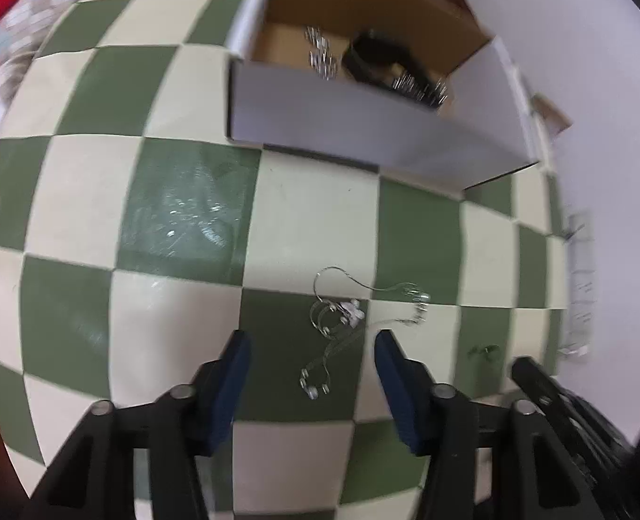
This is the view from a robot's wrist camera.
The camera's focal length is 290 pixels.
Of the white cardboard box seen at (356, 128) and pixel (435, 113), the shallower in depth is pixel (435, 113).
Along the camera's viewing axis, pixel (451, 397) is 7 cm out.
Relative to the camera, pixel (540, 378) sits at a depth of 13 cm.
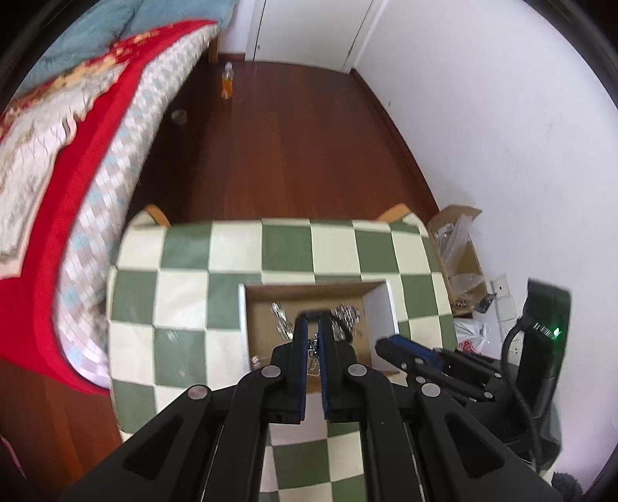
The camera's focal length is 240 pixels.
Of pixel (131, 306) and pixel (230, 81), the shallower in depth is pixel (131, 306).
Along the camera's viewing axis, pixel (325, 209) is 95 cm out.
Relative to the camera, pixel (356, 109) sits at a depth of 137 cm.
